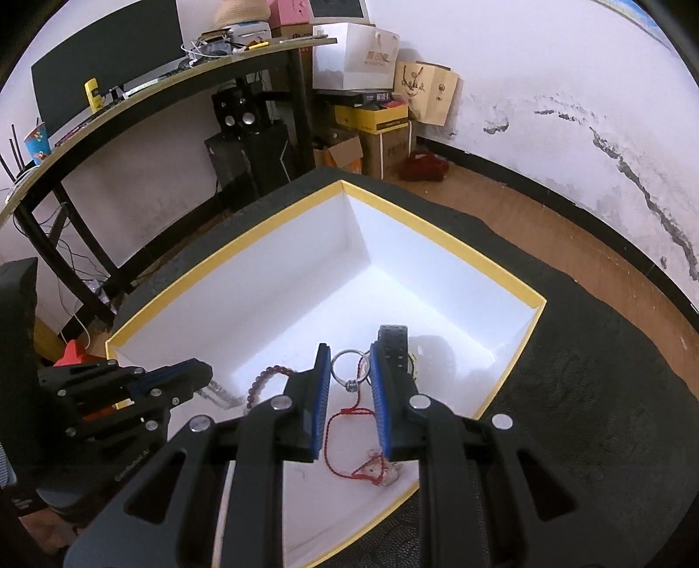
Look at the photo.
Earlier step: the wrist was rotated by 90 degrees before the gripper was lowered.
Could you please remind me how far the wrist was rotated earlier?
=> 90 degrees
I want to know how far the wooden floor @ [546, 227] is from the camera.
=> ~103 cm
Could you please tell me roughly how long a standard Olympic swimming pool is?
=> 50 metres
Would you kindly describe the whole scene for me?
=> A black and blue gripper reaches over an open white box with a yellow rim, which holds a few small items including a beaded bracelet and a red cord. Behind it are a cluttered desk, a dark screen and some stacked boxes. The pale wall on the right is cracked and peeling.
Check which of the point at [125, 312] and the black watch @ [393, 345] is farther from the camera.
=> The point at [125, 312]
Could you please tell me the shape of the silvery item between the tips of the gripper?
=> A round ring
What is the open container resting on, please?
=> A black, textured surface
